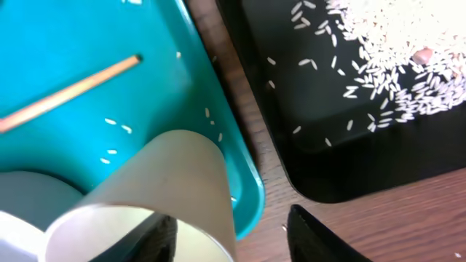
**Question:** Is the chopstick @ x=69, y=92 located on the left relative to the gripper in this image? (yes/no)
**Answer:** yes

**Question:** What forward advance puts the fingertips level with the black tray @ x=349, y=152? Answer in a sentence.
**Answer:** For the fingertips to be even with the black tray @ x=349, y=152, the arm must advance 6.4cm.

**Question:** Report the distance the teal tray @ x=88, y=36 lies ahead of the fingertips along the gripper's heading. Answer in a sentence.
**Answer:** The teal tray @ x=88, y=36 lies ahead of the gripper tips, along the gripper axis, by 7.1cm.

**Question:** Current distance from fingertips to the cup @ x=167, y=181? Answer in a sentence.
**Answer:** Measured from the fingertips, the cup @ x=167, y=181 is 2.9cm away.

